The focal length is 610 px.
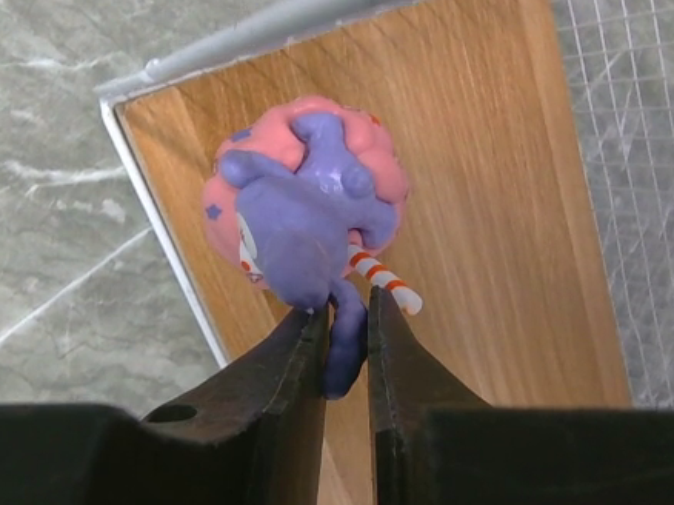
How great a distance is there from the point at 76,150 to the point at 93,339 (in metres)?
0.06

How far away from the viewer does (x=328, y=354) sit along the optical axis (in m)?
0.13

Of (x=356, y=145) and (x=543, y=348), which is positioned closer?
(x=356, y=145)

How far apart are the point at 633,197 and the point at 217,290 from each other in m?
0.24

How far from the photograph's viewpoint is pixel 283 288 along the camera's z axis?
145 mm

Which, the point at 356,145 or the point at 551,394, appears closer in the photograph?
the point at 356,145

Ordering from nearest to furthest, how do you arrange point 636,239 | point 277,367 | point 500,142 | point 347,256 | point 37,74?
point 277,367 < point 347,256 < point 37,74 < point 500,142 < point 636,239

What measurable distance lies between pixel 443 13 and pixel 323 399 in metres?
0.17

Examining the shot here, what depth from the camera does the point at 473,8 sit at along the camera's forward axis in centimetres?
24.2

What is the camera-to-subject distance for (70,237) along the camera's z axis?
0.20m

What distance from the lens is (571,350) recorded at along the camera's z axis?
0.31 m

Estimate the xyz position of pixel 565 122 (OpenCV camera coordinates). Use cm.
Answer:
(10.8, -6.1, 27.7)

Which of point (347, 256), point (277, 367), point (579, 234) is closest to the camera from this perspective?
point (277, 367)

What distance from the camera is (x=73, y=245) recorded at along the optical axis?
20.1 centimetres

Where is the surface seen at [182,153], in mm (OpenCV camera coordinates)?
(-50, -33, 199)

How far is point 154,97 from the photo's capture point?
19.2 cm

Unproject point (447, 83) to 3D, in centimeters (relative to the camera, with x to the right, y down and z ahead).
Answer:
(4.5, -6.9, 24.2)

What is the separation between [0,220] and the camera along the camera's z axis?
0.19 m

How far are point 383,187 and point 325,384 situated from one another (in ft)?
0.23

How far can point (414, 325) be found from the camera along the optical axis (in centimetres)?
25.5

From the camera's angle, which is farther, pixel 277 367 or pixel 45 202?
pixel 45 202

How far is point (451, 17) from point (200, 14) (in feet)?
0.33

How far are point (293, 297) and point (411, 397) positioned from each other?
0.07 m
